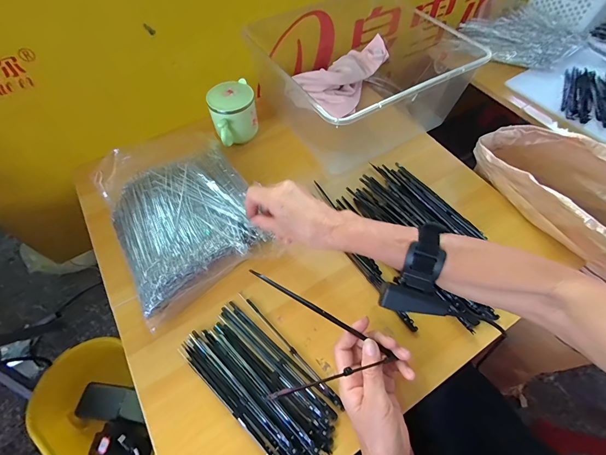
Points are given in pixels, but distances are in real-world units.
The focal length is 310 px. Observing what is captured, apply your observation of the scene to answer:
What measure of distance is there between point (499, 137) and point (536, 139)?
8.0cm

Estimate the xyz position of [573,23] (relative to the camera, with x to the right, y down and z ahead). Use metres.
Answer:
(0.708, -0.533, 0.808)

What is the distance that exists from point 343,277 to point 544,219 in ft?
1.006

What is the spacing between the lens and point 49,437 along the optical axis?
465 mm

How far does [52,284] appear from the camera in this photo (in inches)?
40.72

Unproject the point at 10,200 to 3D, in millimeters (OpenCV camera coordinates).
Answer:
(-495, -46, 522)

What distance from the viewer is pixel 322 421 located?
1.121 ft

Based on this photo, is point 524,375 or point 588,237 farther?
point 524,375

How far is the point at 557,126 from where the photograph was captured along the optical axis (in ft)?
2.185

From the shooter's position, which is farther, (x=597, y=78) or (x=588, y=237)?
(x=597, y=78)

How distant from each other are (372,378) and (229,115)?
0.442m

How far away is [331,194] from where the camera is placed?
0.508 m

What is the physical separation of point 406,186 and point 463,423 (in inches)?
13.74

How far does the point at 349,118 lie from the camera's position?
398 mm

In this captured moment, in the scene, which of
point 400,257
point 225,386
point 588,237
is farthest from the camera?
point 588,237

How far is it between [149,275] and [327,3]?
60.3 cm

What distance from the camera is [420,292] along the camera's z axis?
13.08 inches

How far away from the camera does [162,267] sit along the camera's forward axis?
0.382 m

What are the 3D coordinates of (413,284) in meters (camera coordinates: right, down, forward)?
(0.119, 0.061, 0.333)

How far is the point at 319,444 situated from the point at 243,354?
12.9 cm

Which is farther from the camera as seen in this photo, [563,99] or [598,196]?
[563,99]

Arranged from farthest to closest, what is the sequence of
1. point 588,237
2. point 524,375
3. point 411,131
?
point 524,375, point 411,131, point 588,237

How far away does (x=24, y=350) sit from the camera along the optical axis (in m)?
0.880
